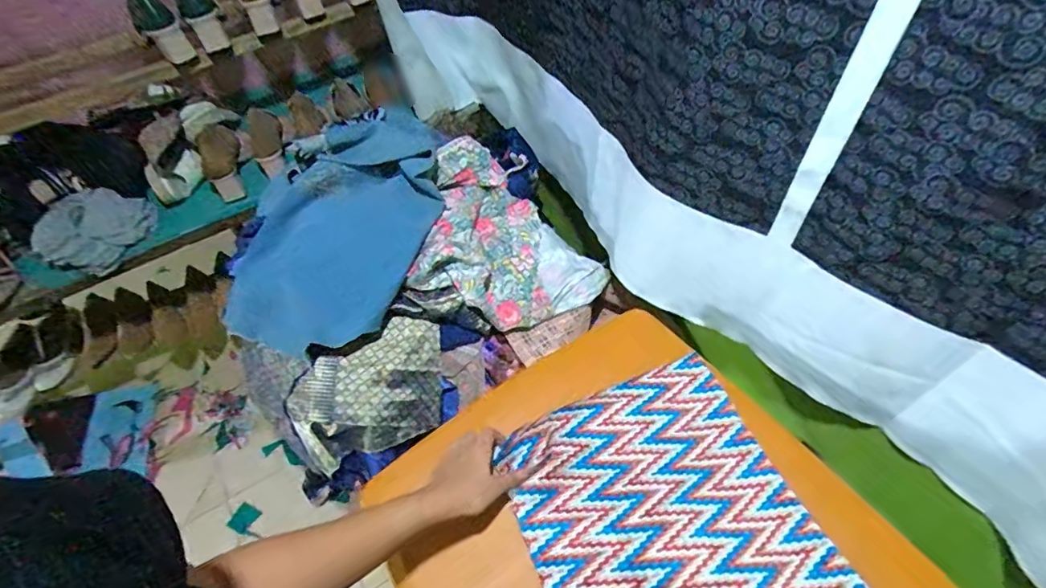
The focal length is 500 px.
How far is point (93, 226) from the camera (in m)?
0.974
